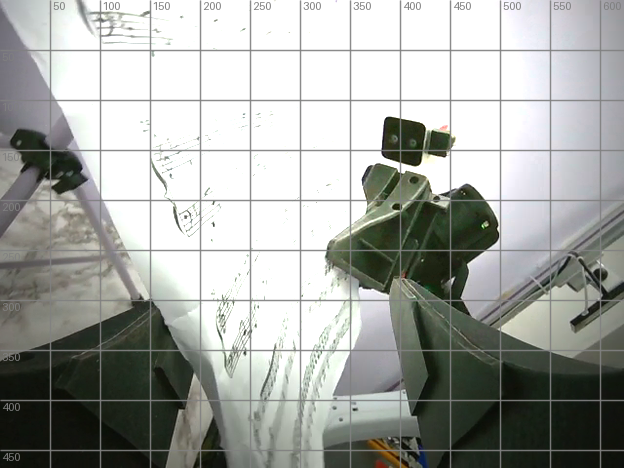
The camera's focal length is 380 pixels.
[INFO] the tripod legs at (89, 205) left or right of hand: Left
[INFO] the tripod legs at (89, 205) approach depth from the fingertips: 23.5 centimetres
